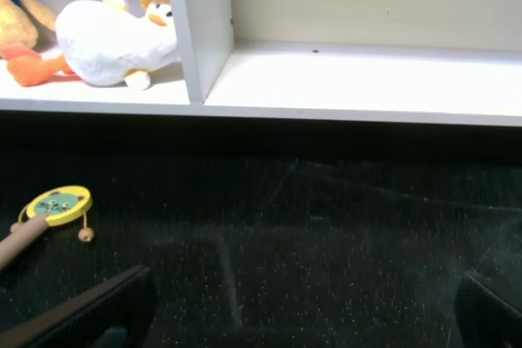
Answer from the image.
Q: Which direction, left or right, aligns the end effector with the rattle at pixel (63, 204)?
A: From what I can see, left.
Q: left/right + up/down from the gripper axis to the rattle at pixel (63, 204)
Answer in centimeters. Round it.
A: Move 23 cm left and 9 cm down.
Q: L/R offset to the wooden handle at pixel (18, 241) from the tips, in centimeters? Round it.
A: Around 24 cm left.
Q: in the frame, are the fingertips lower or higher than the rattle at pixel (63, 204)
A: In the frame, the fingertips appear lower than the rattle at pixel (63, 204).
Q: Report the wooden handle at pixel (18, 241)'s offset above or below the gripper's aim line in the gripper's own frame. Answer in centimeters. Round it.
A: The gripper should go 9 cm down.
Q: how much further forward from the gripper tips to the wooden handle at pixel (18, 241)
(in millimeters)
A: Around 123 mm to go.
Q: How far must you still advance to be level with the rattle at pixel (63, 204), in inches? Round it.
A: I'd say 7 in.
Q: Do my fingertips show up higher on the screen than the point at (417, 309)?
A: Yes.
